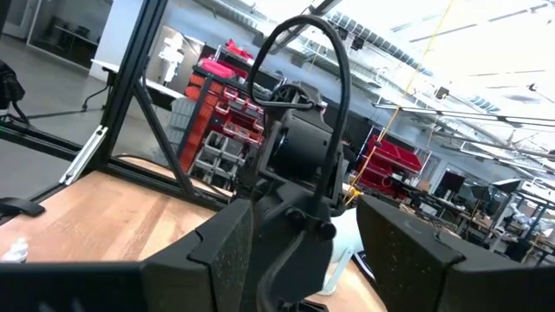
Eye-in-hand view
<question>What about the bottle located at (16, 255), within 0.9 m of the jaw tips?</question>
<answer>yep</answer>
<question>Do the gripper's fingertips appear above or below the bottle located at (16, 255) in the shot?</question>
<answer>above</answer>
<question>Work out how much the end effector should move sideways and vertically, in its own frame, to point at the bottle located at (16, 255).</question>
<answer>left: 0.299 m, then down: 0.152 m</answer>
